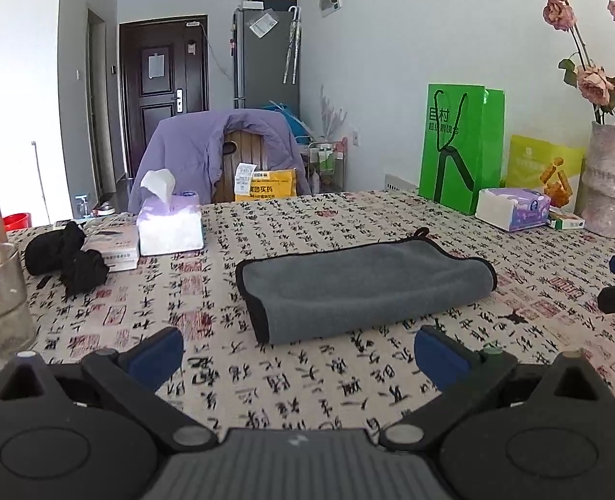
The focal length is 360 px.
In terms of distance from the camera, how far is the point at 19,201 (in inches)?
88.48

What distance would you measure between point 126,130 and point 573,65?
4874 mm

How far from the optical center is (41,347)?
30.8 cm

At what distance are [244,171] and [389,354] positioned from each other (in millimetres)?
780

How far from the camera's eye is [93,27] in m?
2.992

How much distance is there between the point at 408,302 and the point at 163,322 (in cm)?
26.9

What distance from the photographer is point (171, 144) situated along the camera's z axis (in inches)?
42.43

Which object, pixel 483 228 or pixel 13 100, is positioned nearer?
pixel 483 228

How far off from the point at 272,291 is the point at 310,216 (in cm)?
31.7

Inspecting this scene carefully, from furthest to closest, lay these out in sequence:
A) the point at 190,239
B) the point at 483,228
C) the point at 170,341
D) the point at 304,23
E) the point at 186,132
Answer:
the point at 304,23 > the point at 186,132 > the point at 483,228 > the point at 190,239 > the point at 170,341

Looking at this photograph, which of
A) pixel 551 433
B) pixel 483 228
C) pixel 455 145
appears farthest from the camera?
pixel 455 145

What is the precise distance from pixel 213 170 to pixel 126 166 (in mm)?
3757

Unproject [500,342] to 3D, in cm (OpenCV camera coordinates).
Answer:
(20.5, 9.9, 33.8)

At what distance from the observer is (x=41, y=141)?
7.030 ft

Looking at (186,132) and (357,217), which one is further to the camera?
(186,132)

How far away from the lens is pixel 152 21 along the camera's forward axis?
12.354 feet

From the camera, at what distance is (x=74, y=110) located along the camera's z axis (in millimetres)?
2485

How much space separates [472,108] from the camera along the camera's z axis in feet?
2.152

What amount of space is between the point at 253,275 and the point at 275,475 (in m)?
0.405

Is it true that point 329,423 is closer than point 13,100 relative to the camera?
Yes

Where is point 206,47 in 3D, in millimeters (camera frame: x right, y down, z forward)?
(-1339, -2688, 4153)

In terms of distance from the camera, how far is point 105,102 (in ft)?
11.458

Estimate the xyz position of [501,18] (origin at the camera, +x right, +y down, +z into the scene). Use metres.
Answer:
(0.621, -0.726, 0.853)
